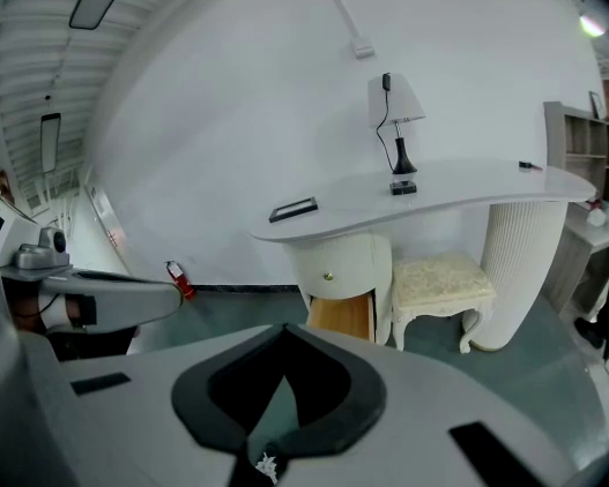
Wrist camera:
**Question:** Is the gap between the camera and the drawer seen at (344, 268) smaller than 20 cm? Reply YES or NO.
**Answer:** NO

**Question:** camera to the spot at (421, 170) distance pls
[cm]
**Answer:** 61.5

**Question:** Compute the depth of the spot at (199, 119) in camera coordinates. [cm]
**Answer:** 83.9

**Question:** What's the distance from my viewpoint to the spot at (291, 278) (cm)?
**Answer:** 129.6

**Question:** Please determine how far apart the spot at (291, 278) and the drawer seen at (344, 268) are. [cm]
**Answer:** 85.3

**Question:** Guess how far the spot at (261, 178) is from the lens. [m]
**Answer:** 0.961

